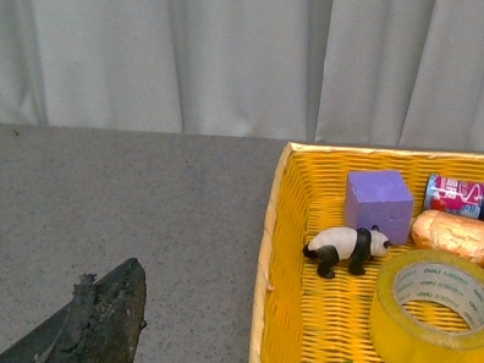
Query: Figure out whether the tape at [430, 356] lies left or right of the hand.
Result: right
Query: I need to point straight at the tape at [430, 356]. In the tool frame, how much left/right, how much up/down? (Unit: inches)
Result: right: 3.5 inches, then down: 9.0 inches
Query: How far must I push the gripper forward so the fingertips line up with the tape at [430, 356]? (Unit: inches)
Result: 6.9 inches
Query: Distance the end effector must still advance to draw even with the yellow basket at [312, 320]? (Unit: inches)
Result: 9.5 inches
